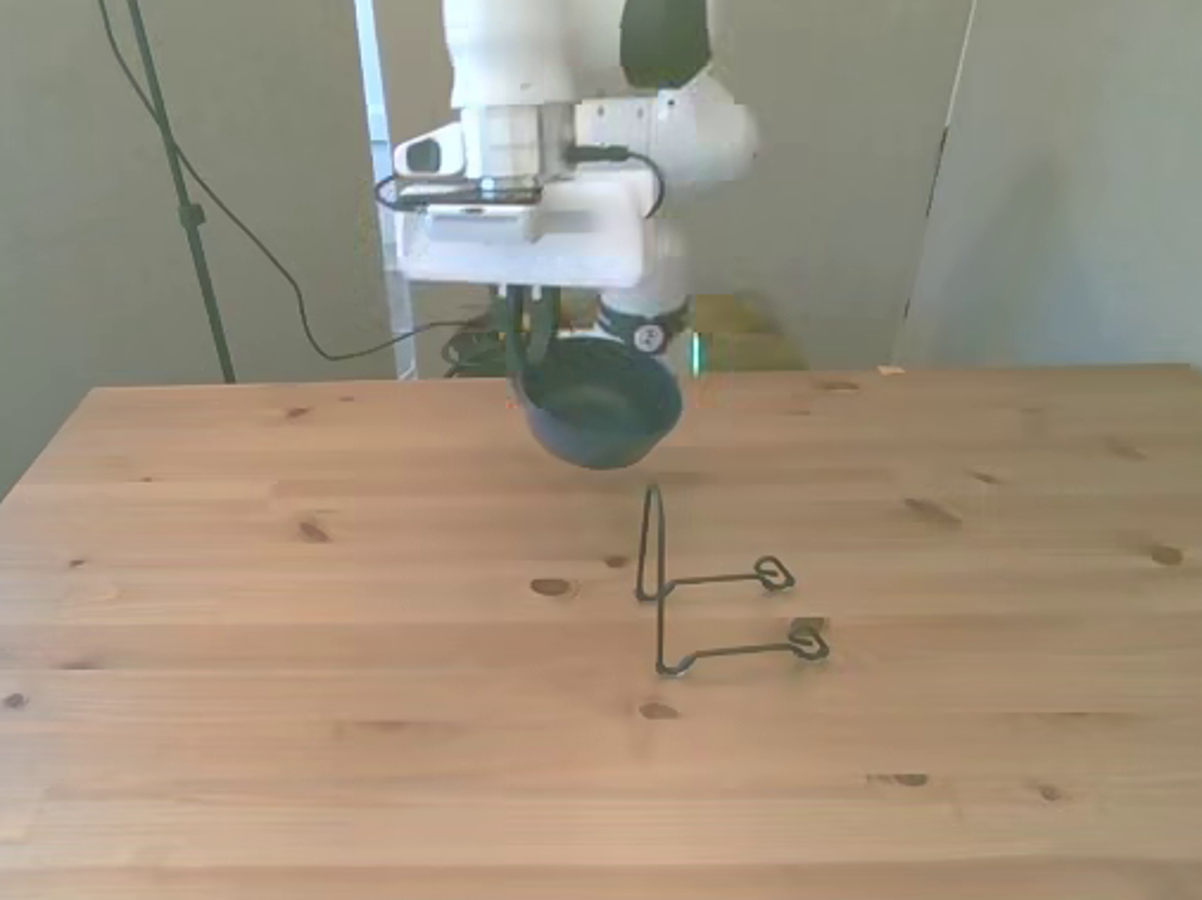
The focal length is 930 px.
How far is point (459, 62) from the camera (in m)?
0.624
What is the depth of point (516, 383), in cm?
72.7
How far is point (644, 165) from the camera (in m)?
0.627
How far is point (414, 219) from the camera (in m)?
0.703
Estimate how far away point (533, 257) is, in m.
0.672
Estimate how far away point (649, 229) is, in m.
0.647
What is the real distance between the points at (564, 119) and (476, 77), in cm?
6.5
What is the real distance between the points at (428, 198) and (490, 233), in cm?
5.4
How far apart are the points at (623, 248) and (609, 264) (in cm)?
1.6
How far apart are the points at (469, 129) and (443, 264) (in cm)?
11.1
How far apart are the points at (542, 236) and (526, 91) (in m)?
0.099
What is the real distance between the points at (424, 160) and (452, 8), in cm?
10.3
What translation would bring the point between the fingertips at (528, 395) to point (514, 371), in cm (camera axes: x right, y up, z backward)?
-1.1, 1.8, 1.5
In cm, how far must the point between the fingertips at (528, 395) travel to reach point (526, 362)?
3.4
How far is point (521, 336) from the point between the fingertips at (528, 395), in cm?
5.3
